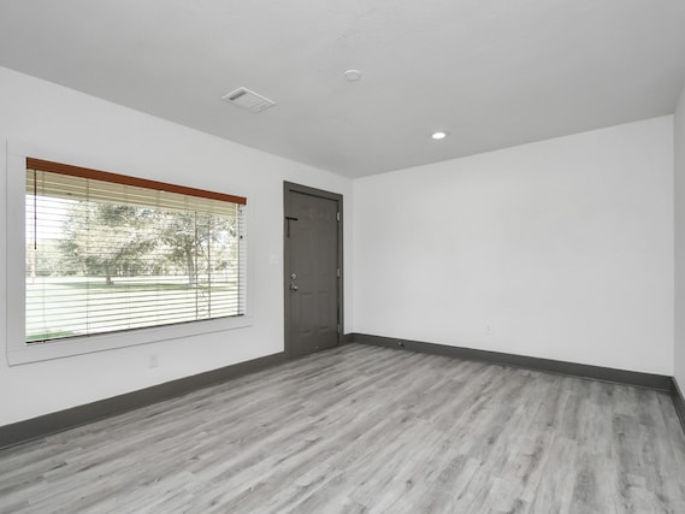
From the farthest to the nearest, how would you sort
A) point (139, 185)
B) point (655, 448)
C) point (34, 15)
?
1. point (139, 185)
2. point (655, 448)
3. point (34, 15)

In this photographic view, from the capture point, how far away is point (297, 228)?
500cm

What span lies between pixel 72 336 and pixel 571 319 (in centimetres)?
480

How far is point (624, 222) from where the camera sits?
3.67m

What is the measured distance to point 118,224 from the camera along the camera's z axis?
3211 mm

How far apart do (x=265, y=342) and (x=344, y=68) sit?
126 inches

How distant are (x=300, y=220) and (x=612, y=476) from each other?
4074 mm

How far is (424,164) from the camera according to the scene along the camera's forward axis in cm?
513

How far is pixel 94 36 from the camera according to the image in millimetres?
2234

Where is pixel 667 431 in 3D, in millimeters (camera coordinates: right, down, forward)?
(2444, 1312, 2671)

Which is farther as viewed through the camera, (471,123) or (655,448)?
(471,123)

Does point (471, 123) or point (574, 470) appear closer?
point (574, 470)

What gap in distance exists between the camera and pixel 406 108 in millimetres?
3271

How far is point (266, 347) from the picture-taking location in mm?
4461

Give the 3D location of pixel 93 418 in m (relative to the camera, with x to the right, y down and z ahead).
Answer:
(-2.02, 1.31, 2.95)

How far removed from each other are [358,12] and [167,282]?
2868mm

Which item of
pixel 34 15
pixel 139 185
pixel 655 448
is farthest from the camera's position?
pixel 139 185

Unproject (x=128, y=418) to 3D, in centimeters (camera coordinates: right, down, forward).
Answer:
(-178, 134, 301)

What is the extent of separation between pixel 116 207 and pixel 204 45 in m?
1.69

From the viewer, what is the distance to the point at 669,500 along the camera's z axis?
1.90 meters

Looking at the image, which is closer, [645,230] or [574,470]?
[574,470]

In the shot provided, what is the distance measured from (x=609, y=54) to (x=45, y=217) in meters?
4.25

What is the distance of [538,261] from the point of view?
4171 mm
